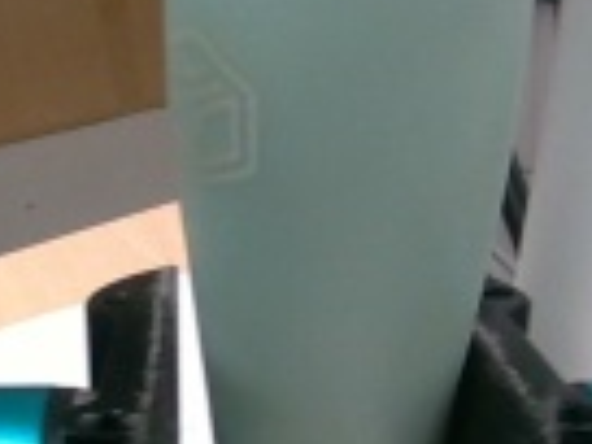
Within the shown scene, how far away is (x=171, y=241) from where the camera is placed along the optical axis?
677 millimetres

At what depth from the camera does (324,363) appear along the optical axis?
0.08m

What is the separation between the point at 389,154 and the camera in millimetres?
65

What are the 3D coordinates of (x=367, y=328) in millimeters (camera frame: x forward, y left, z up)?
(74, -5, -8)

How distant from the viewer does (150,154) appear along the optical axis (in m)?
1.93

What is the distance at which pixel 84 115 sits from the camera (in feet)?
6.65

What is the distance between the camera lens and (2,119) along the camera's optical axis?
195.6cm

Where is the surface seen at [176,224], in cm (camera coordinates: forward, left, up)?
(69.8, 9.0, -0.2)

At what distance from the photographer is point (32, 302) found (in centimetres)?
62.9

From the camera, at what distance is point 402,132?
0.06 meters

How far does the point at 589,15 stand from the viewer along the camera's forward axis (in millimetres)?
98
